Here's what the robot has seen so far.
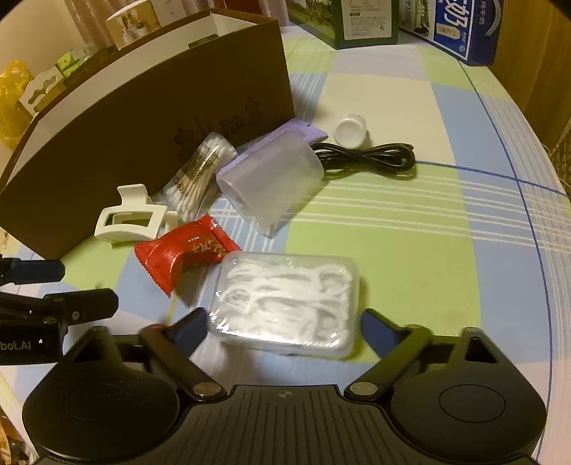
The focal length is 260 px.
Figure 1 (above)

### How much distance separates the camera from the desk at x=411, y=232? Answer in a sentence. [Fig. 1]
From the lens, the desk at x=411, y=232 is about 0.185 m away.

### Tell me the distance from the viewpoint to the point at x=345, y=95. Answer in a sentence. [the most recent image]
From the lens, the point at x=345, y=95 is about 0.278 m away.

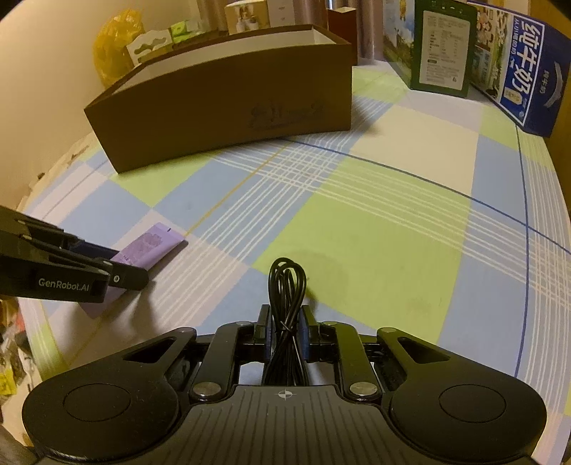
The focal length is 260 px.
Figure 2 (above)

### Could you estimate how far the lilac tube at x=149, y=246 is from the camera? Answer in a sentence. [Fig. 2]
Seen from the camera, the lilac tube at x=149, y=246 lies at a depth of 0.210 m.

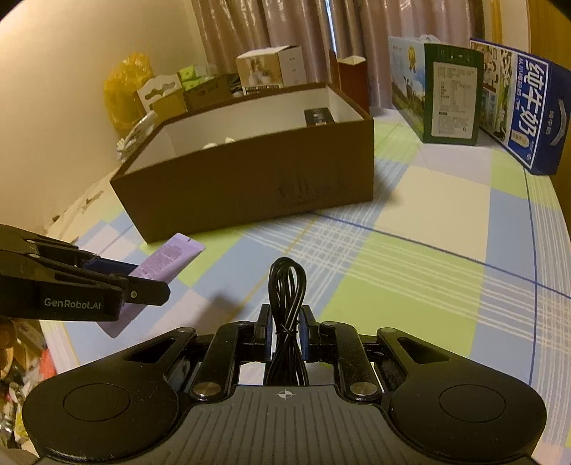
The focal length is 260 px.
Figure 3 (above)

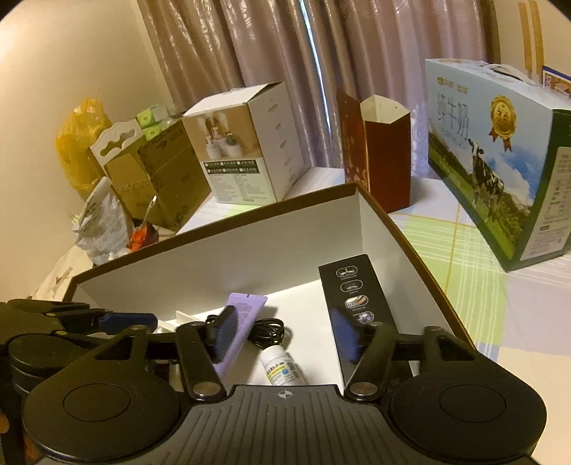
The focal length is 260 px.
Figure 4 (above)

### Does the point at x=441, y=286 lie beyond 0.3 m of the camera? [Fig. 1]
No

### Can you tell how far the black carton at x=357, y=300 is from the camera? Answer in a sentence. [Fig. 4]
The black carton at x=357, y=300 has a depth from the camera of 0.188 m.

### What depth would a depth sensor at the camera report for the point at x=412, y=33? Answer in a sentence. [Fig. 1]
The picture puts the point at x=412, y=33 at a depth of 0.367 m.

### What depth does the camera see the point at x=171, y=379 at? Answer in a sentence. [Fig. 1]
Relative to the camera, the point at x=171, y=379 sits at a depth of 0.063 m.

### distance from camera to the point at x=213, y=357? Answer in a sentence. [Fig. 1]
Measured from the camera, the point at x=213, y=357 is 0.164 m away.

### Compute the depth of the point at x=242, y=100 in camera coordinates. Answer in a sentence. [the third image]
The camera sees the point at x=242, y=100 at a depth of 0.453 m.

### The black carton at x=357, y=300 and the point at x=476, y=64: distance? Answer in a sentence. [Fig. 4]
A string stretched from the black carton at x=357, y=300 to the point at x=476, y=64 would measure 0.375 m.

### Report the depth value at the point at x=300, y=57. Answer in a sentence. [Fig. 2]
The depth at the point at x=300, y=57 is 0.234 m.

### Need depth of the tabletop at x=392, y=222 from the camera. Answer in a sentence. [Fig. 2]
In camera coordinates, the tabletop at x=392, y=222 has a depth of 0.218 m.

